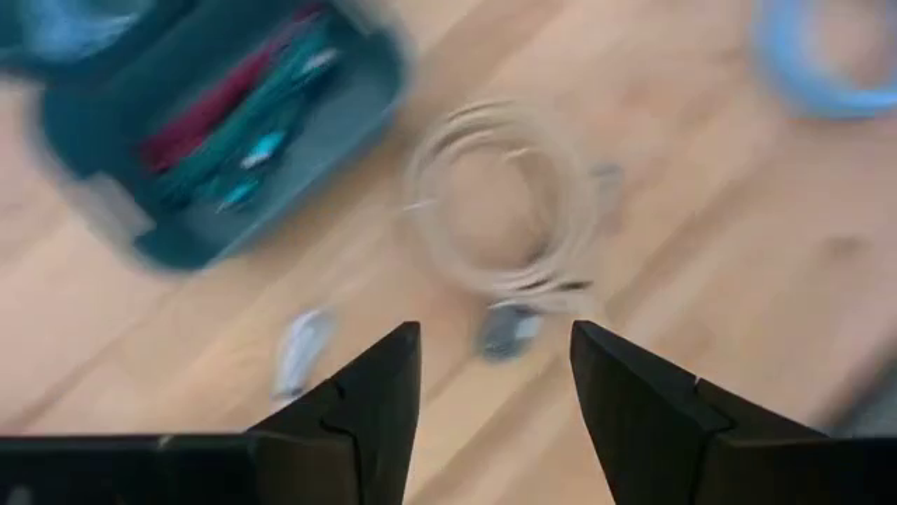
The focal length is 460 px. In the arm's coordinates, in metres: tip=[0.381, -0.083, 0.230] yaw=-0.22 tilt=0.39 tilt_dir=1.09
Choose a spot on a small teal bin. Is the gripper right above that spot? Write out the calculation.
Small teal bin: pixel (114, 96)
Going straight down, the gripper lands at: (435, 290)
Error right in the image ~ -0.221 m
Error up in the image ~ 0.136 m
Image right, in the arm's axes = (cos(yaw), sin(yaw)) = (cos(-0.22), sin(-0.22)) = (0.976, -0.218)
Image up, in the arm's axes = (-sin(yaw), cos(yaw)) = (0.218, 0.976)
Move = error right * image right + error up * image up = -0.221 * (0.976, -0.218) + 0.136 * (0.218, 0.976) = (-0.186, 0.181) m
Goal = tip + move = (0.381, -0.083) + (-0.186, 0.181) = (0.195, 0.098) m
Length of the move = sqrt((-0.186)**2 + 0.181**2) = 0.260 m
Lined up (within 0.02 m)? 0.260 >= 0.02, so no
